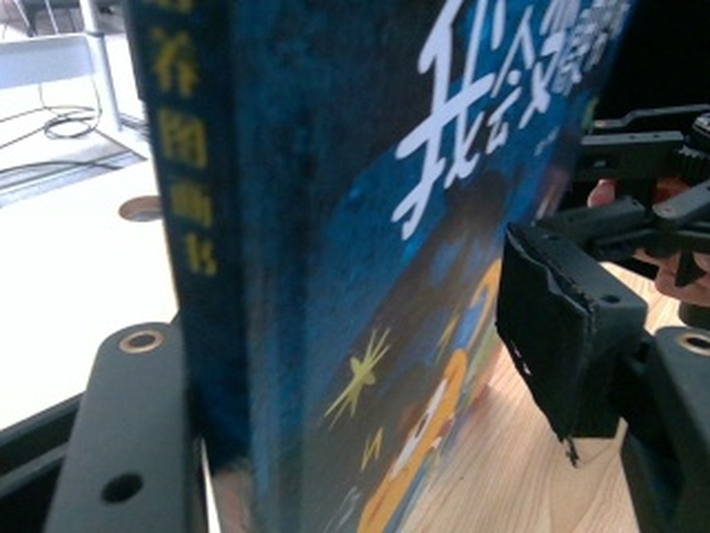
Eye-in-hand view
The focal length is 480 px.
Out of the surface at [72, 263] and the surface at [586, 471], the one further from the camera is the surface at [72, 263].
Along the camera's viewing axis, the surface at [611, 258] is 186 mm out.
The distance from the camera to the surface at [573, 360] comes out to 84 mm.
